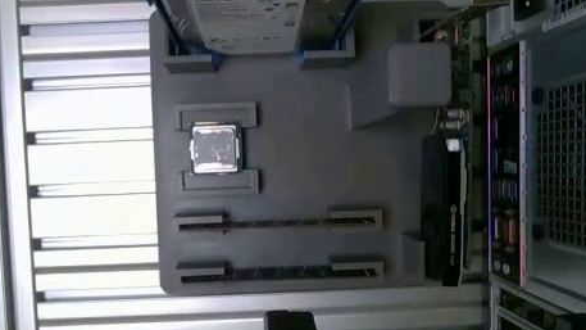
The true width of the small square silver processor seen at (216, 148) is 3.4 cm.
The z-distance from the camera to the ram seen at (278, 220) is 36.8 cm.
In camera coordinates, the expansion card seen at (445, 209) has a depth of 30.2 cm.
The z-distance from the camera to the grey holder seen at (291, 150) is 36.6 cm.
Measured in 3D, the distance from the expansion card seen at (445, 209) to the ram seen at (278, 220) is 11.7 cm.
